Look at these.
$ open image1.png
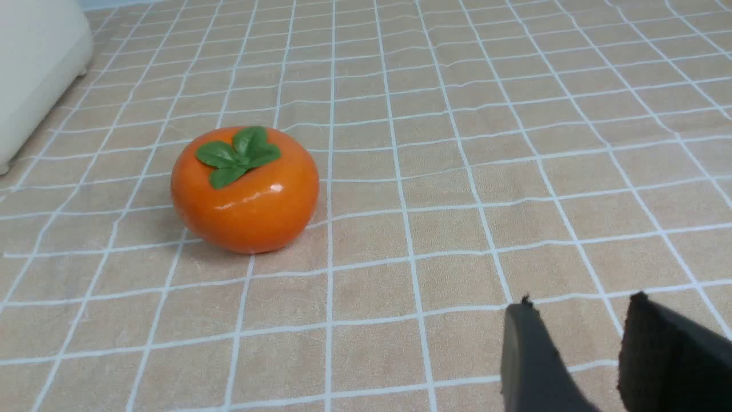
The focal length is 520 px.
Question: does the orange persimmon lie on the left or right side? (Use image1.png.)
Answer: left

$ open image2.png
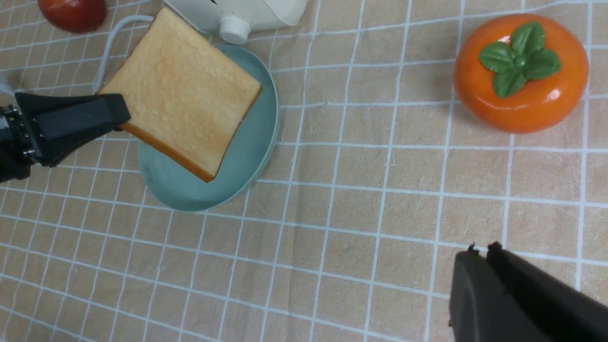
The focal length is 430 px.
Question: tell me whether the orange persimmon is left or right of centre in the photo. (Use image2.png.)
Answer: right

